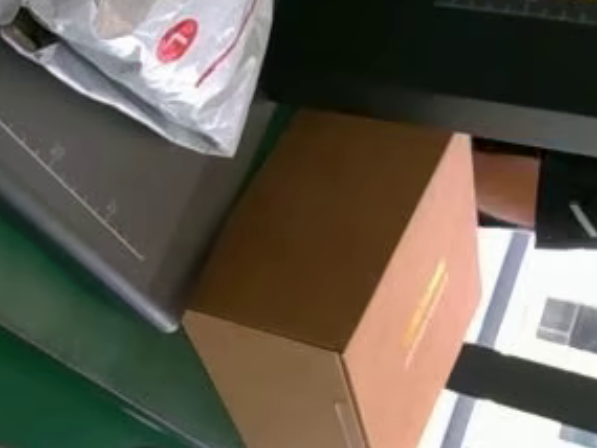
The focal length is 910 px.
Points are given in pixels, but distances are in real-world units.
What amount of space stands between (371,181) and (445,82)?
0.368 ft

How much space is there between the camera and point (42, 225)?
395 millimetres

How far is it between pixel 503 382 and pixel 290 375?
312.4cm

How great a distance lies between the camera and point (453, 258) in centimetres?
65.4

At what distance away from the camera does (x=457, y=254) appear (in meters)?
0.664

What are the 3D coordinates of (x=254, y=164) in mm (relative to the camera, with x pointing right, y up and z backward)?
(-28, 36, -566)

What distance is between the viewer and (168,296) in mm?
498

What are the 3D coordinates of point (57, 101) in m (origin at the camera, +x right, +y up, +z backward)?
(-0.101, 0.051, -0.381)

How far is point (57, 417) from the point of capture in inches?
19.65

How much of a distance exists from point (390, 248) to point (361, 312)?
0.152ft

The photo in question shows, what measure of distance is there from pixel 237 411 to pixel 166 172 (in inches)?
9.64

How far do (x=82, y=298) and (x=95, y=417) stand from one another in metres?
0.098

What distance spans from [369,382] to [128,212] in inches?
8.03

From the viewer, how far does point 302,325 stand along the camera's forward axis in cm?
52.7

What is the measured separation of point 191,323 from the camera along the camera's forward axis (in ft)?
1.838

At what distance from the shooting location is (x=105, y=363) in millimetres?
510

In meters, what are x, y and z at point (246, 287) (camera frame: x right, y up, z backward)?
(-0.032, -0.039, -0.543)

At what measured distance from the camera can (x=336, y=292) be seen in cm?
53.7
